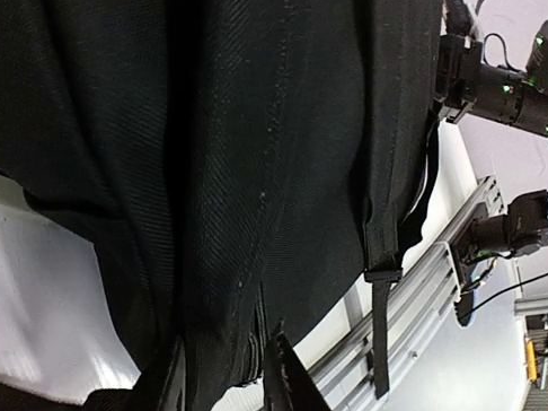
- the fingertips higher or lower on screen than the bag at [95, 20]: lower
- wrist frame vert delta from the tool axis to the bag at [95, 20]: up 8.1 cm
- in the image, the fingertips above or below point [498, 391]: above
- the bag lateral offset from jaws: left 2.4 cm
